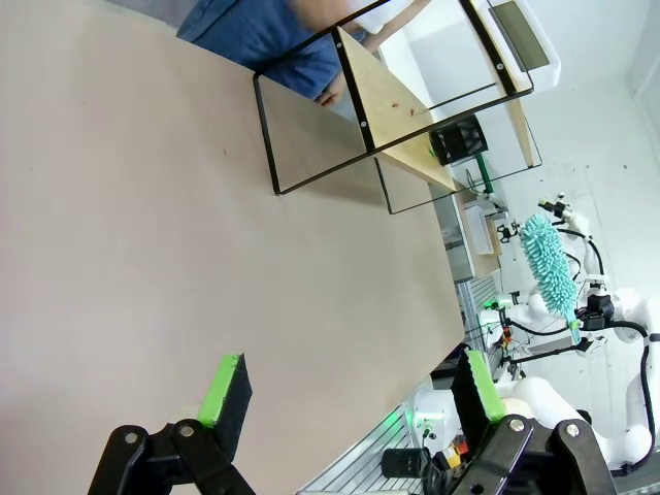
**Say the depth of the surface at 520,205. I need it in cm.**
Roughly 319.7 cm.

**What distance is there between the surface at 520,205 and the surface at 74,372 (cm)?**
Somewhere around 361.1 cm.

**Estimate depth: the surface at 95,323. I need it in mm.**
That's 264 mm.

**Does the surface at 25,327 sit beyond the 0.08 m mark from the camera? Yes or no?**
yes

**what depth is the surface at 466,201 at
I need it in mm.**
Looks like 2144 mm.

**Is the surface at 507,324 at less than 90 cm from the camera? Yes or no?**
no

